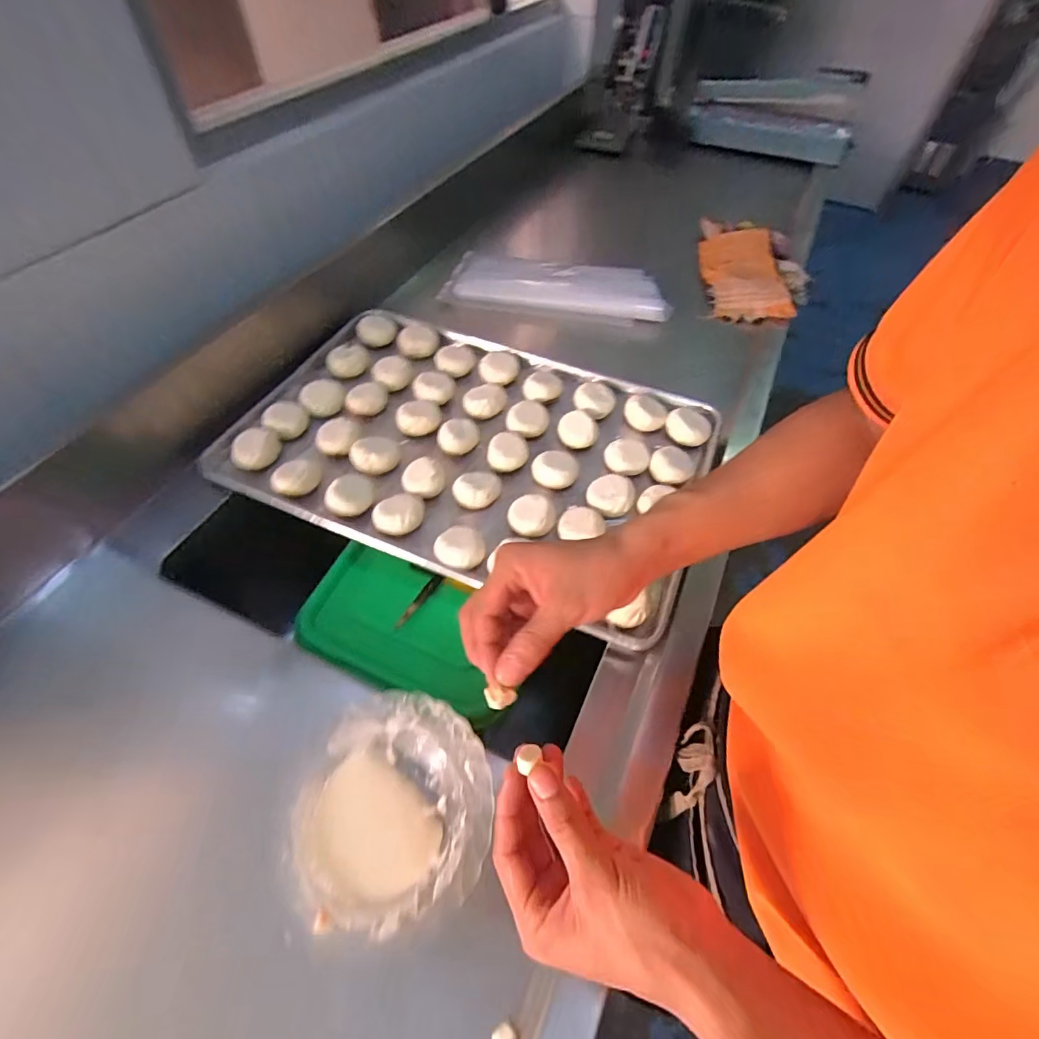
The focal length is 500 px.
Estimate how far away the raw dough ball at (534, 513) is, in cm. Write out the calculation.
Edges: (506, 515), (555, 515)
True span ≈ 5.8 cm
Span in the image = 555 − 506 = 49 px
Depth = focal length × true span / span in the image = 500 × 5.8 / 49 = 59.2 cm
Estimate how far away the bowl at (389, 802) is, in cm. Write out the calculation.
Edges: (384, 692), (383, 942)
True span ≈ 21.3 cm
Span in the image = √((384 − 383)² + (942 − 692)²) = 250 px
Depth = focal length × true span / span in the image = 500 × 21.3 / 250 = 42.6 cm
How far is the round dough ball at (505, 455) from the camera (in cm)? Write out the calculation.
Edges: (486, 452), (529, 452)
True span ≈ 5.6 cm
Span in the image = 529 − 486 = 43 px
Depth = focal length × true span / span in the image = 500 × 5.6 / 43 = 65.1 cm
